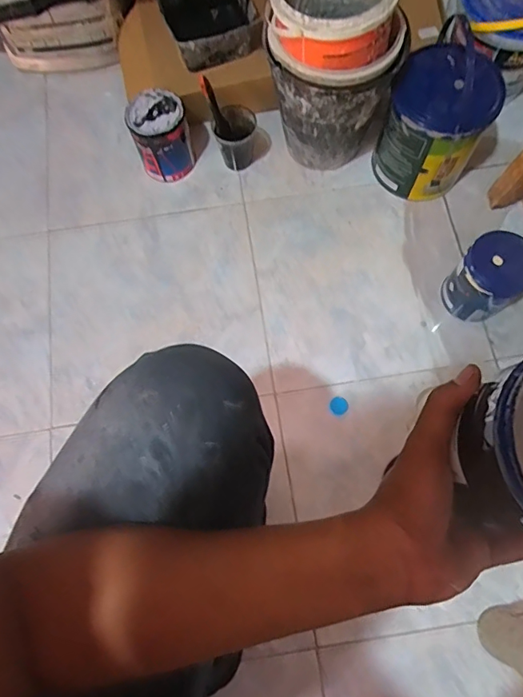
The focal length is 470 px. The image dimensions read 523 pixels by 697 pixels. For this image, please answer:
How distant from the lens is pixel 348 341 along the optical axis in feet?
2.725

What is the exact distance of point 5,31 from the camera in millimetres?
832

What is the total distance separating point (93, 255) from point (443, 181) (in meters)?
0.660

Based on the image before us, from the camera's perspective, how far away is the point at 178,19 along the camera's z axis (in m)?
0.863

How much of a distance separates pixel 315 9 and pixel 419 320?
21.33 inches

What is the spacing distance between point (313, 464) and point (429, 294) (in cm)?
39.5

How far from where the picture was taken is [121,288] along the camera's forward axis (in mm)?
825

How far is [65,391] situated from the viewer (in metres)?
0.796

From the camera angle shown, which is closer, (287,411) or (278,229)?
(287,411)

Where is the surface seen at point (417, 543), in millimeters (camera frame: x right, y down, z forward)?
(97, 120, 291)

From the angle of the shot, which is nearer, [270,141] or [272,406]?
[272,406]

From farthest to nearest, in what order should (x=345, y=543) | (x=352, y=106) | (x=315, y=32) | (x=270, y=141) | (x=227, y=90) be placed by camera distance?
(x=270, y=141)
(x=227, y=90)
(x=352, y=106)
(x=315, y=32)
(x=345, y=543)

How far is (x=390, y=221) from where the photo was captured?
90.5 cm

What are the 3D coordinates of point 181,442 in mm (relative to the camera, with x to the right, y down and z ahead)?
(-59, 70, 350)

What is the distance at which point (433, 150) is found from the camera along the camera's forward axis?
30.71 inches

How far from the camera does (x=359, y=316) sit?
845 millimetres

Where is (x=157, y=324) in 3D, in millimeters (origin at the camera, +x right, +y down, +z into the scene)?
(-181, -43, 824)

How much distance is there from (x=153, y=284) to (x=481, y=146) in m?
0.719

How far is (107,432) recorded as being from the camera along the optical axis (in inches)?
13.96

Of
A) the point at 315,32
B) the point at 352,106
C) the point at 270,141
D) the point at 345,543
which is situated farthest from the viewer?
the point at 270,141

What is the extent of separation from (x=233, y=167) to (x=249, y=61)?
0.189 m

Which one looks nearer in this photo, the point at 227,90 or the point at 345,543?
the point at 345,543

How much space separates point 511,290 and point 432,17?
58.3 cm
